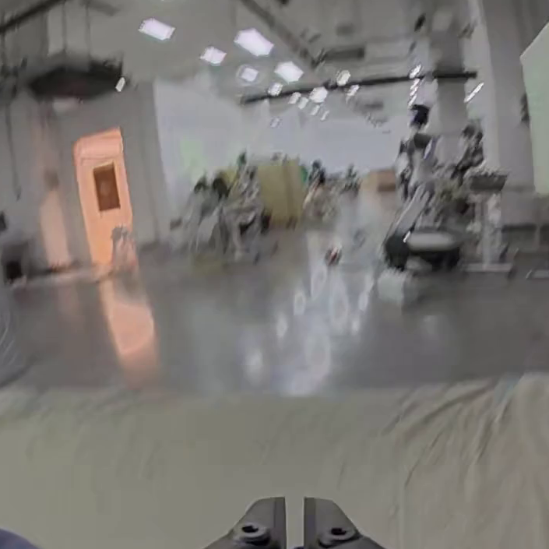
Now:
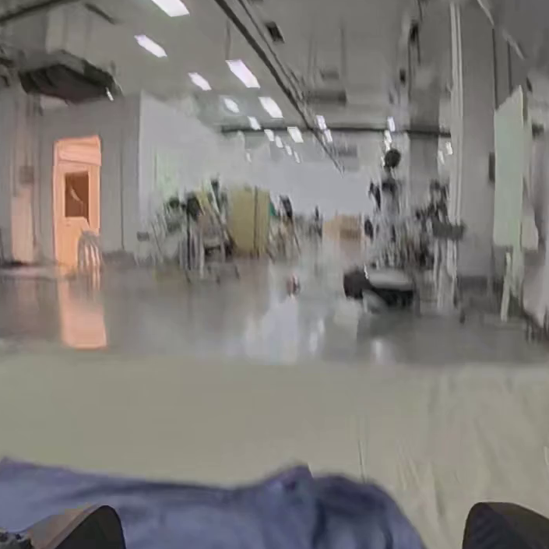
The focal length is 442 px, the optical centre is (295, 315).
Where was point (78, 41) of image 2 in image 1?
[79, 38]
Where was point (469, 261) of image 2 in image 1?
[513, 209]
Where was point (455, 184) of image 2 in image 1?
[490, 129]
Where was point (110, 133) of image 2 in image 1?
[129, 123]
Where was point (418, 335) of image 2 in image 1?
[466, 301]
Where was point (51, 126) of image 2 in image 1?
[69, 127]
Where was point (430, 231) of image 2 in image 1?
[468, 185]
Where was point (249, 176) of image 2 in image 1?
[277, 144]
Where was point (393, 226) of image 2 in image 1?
[429, 183]
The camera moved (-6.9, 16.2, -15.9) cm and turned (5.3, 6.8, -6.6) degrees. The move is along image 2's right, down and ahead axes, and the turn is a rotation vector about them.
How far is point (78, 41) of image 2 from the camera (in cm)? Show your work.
In image 1: (79, 38)
Lens distortion: too large to triangulate
Estimated depth ~ 612.2 cm
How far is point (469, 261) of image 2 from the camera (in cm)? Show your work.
In image 1: (513, 209)
Lens distortion: too large to triangulate
Estimated depth ~ 538.5 cm
